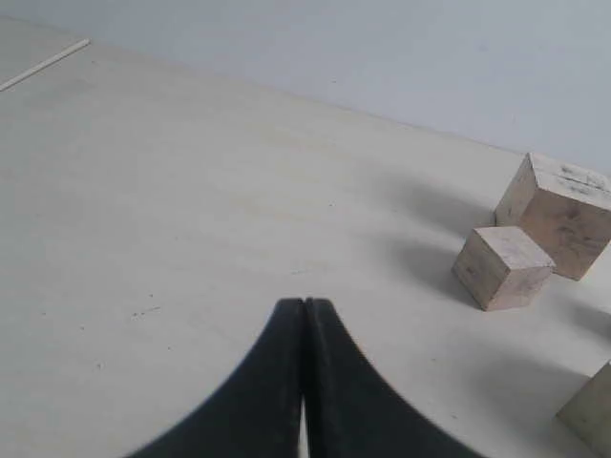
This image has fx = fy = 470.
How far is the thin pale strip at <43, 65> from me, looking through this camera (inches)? 23.7 in
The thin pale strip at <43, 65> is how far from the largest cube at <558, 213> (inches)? 24.1 in
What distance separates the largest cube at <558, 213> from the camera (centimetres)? 40.7 cm
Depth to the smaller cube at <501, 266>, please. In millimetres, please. 356 mm
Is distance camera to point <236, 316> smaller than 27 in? Yes
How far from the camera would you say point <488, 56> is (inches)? 23.8 in
